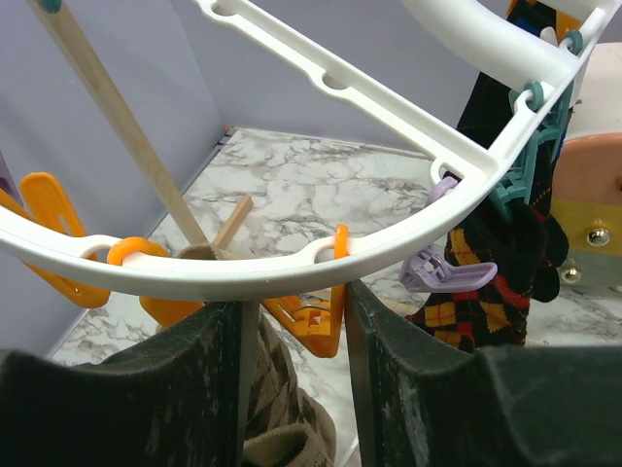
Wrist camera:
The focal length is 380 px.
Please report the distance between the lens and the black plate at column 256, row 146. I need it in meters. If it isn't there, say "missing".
missing
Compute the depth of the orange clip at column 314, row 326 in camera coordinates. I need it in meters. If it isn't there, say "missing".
approximately 0.148 meters
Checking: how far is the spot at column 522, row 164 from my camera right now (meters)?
approximately 0.182 meters
